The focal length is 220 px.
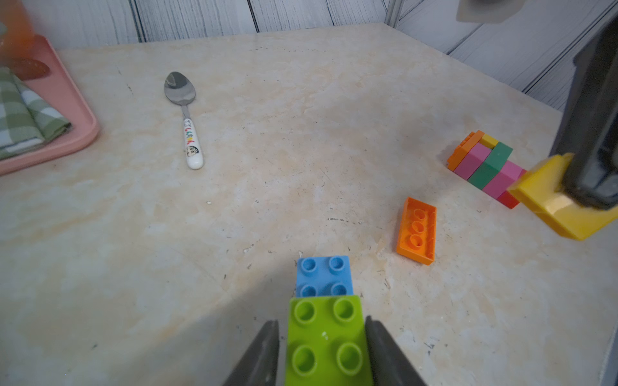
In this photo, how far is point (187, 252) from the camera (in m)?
0.176

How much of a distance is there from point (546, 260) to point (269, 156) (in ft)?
1.025

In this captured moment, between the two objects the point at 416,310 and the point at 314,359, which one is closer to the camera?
the point at 314,359

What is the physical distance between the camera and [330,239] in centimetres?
20.1

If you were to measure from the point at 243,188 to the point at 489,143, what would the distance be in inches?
12.29

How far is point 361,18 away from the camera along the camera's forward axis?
2.067 ft

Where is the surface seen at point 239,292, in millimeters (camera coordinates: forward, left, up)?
(164, 58, -62)

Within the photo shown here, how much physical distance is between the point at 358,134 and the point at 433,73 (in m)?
0.322

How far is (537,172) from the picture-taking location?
99 millimetres

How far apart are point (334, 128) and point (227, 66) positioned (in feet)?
0.730

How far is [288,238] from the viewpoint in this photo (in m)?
0.196

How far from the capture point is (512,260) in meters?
0.217

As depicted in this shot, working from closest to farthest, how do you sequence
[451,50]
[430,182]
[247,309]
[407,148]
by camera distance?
[247,309] < [430,182] < [407,148] < [451,50]

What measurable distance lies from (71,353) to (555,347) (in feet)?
1.137

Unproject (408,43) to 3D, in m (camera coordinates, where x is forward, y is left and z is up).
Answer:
(0.582, -0.247, 0.408)

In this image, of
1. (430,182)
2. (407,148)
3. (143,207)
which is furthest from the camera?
(407,148)

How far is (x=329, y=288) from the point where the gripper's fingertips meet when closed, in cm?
1.8

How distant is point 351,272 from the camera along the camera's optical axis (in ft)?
0.609

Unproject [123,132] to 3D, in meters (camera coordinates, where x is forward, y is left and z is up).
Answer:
(0.244, 0.218, 0.077)

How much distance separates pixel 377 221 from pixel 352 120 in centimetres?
16.7

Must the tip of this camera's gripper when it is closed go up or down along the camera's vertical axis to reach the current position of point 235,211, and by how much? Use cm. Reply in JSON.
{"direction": "up", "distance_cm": 4.4}

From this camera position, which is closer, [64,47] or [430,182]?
[430,182]

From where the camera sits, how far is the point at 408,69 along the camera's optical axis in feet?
1.538

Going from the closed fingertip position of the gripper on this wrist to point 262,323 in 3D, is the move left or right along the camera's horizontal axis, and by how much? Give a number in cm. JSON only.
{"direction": "left", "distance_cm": 3.9}

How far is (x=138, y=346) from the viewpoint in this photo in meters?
0.137

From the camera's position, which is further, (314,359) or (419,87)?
(419,87)

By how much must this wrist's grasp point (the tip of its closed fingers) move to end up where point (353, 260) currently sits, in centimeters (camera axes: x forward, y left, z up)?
(9.7, -3.3, 0.5)
